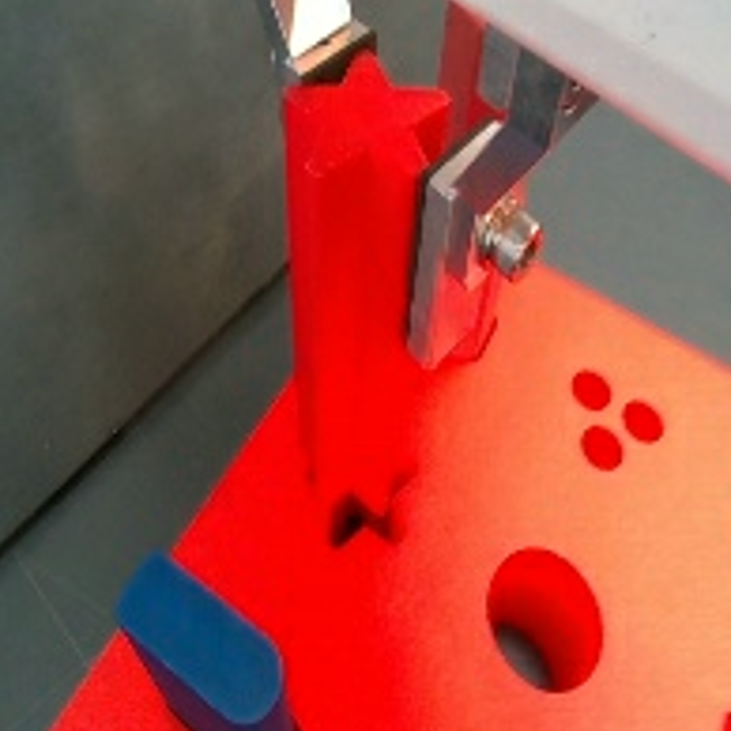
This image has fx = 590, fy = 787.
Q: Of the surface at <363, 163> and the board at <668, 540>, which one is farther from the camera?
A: the board at <668, 540>
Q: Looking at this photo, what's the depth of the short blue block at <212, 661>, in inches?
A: around 4.9 inches
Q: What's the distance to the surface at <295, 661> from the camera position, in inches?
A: around 6.9 inches
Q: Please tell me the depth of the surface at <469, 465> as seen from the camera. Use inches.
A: around 8.3 inches
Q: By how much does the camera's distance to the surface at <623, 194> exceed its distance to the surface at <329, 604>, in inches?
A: around 7.3 inches
